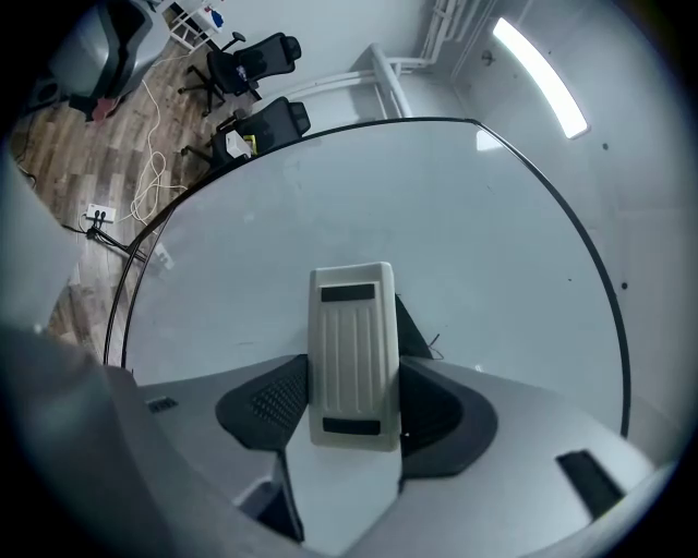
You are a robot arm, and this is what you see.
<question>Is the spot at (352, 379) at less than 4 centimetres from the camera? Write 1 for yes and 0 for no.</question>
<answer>0</answer>
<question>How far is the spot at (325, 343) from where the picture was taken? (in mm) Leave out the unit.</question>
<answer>85</answer>
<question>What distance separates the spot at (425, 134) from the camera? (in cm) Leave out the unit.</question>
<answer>22.0</answer>
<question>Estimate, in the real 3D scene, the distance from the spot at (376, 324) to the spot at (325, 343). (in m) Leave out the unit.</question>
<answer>0.029</answer>
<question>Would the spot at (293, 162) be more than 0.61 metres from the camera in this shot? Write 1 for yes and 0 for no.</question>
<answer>0</answer>
